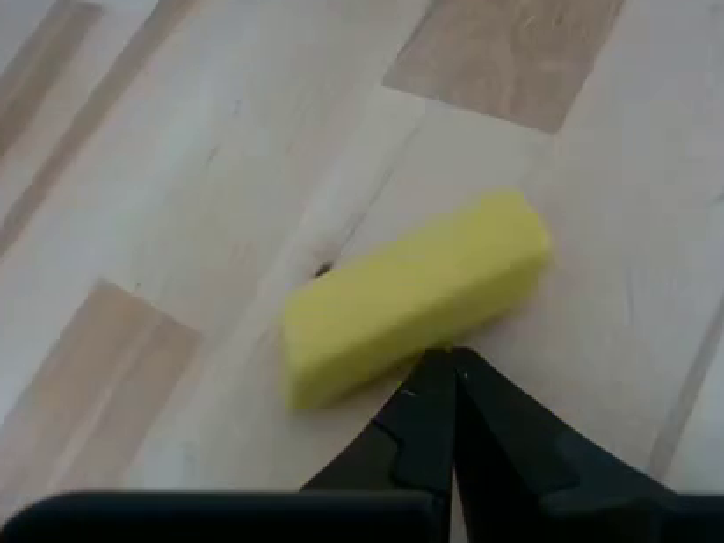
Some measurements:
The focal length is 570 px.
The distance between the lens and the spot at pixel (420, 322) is 3.8 inches.
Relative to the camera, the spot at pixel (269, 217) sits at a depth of 4.6 inches.
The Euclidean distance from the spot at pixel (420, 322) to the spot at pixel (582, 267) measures 1.1 inches.
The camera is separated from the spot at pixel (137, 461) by 4.4 inches.
